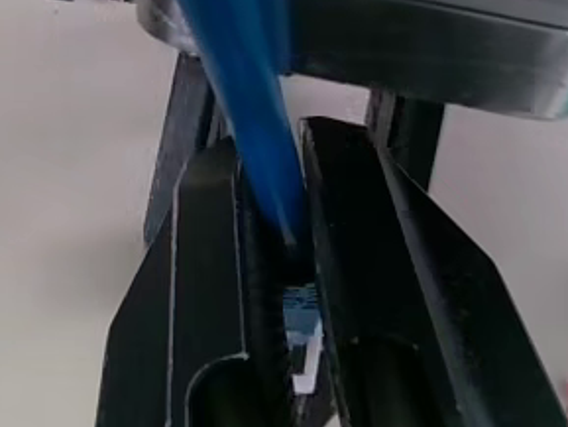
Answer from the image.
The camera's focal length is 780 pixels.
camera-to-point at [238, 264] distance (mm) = 74
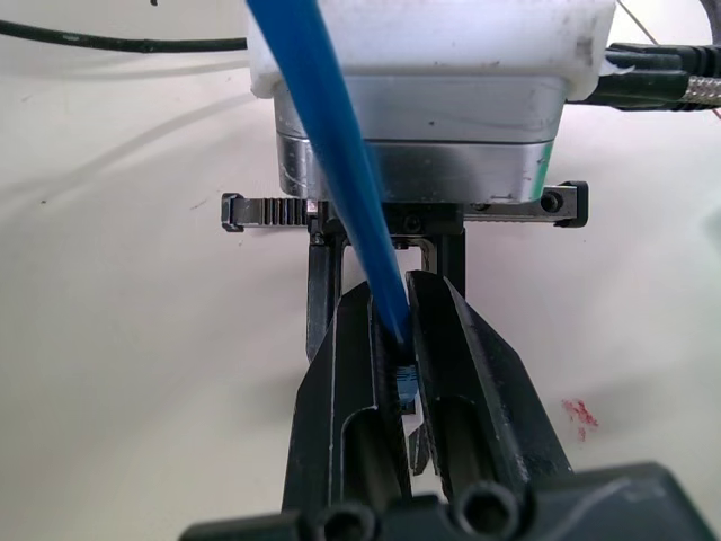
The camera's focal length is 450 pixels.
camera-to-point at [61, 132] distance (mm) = 204
